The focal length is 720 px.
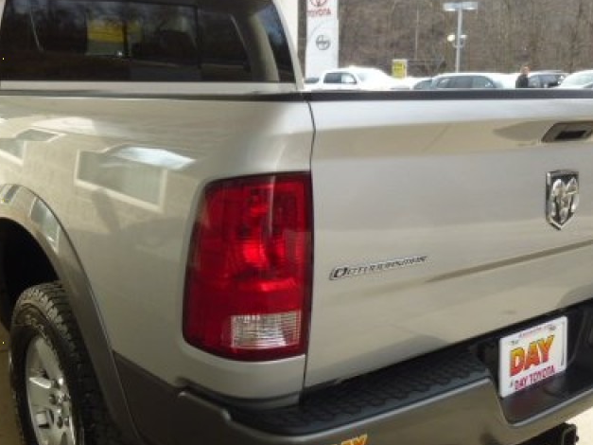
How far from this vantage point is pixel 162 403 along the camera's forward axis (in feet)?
5.78

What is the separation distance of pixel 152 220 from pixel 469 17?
58800 mm

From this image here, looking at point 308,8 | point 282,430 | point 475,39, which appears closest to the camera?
point 282,430

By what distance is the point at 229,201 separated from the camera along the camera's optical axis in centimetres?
156

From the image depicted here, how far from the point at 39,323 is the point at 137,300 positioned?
2.04ft

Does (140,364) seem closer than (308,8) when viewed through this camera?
Yes

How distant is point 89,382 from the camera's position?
6.80 ft

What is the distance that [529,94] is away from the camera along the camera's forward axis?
80.4 inches

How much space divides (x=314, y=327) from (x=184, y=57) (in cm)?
246

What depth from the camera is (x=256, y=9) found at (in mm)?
4127

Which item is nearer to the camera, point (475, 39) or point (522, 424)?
point (522, 424)

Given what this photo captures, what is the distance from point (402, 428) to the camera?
1.70m

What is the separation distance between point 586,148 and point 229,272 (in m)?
1.21

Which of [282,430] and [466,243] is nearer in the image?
[282,430]

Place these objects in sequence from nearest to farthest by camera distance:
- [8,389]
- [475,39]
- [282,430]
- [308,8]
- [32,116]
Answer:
[282,430]
[32,116]
[8,389]
[308,8]
[475,39]

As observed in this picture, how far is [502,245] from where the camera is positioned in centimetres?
196

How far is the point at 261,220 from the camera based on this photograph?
155cm

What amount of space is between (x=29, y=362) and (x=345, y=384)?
130 cm

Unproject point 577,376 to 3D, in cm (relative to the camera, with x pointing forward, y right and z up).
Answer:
(228, 89, -49)

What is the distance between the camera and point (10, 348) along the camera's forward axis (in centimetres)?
253

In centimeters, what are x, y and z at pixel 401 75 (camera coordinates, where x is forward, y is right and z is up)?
(3006, 437, 613)

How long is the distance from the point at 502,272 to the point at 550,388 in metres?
0.46

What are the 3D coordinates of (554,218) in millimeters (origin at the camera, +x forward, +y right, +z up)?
(2089, 748, 12)
